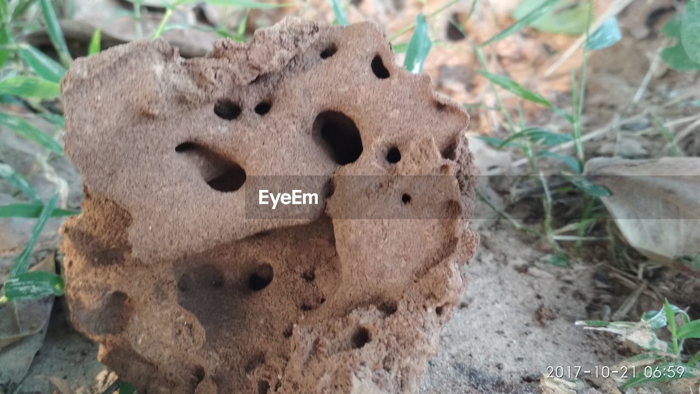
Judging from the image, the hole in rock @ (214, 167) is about 3 cm long.
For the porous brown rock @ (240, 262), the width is 13 cm.
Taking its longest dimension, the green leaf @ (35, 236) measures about 4 cm.
